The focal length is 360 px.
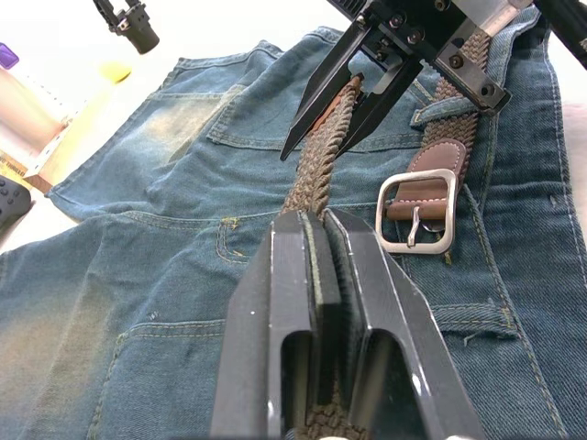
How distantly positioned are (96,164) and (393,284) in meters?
0.485

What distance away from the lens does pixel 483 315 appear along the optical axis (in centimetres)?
14.9

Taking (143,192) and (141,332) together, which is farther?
(143,192)

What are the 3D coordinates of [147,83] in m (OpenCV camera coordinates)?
(-0.234, -0.216, 0.585)

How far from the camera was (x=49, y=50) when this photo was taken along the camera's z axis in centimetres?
57.9

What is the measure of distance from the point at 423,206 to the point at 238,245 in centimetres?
13.0

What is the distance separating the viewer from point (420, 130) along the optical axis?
0.835ft

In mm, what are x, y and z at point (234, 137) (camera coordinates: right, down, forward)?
(-56, -78, 358)

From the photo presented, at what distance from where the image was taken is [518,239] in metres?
0.174

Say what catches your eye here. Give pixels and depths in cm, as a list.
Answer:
- silver buckle (417, 211): 18.8 cm

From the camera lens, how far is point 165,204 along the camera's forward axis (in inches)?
12.56

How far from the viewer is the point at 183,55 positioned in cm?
59.4

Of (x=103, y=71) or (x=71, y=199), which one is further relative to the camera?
(x=103, y=71)

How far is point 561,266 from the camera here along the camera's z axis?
6.31 inches

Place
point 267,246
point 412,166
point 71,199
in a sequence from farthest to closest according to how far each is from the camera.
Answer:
point 71,199
point 412,166
point 267,246

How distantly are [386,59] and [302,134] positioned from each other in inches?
2.32

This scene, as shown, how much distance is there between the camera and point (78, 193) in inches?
16.86

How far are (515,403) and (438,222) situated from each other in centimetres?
8.6
